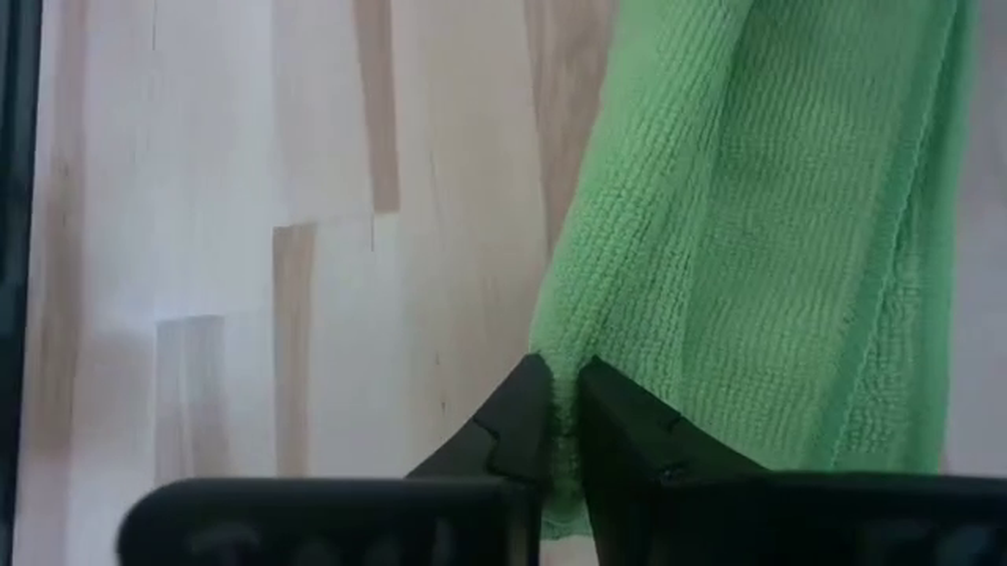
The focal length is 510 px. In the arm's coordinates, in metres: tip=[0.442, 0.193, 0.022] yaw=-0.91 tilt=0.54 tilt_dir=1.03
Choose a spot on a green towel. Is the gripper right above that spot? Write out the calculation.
Green towel: pixel (749, 277)
Where the gripper would land: (563, 369)
Offset right in the image ≈ 0.046 m
Offset up in the image ≈ 0.022 m
Image right, in the arm's axes = (cos(yaw), sin(yaw)) = (cos(-0.91), sin(-0.91)) = (0.614, -0.790)
Image up, in the arm's axes = (-sin(yaw), cos(yaw)) = (0.790, 0.614)
Move = offset right × image right + offset up × image up = 0.046 × (0.614, -0.790) + 0.022 × (0.790, 0.614) = (0.046, -0.023) m
Goal = tip + move = (0.442, 0.193) + (0.046, -0.023) = (0.488, 0.170) m
Length of the move = √(0.046² + (-0.023)²) = 0.051 m
Lined up (within 0.02 m)? 0.051 ≥ 0.02, so no
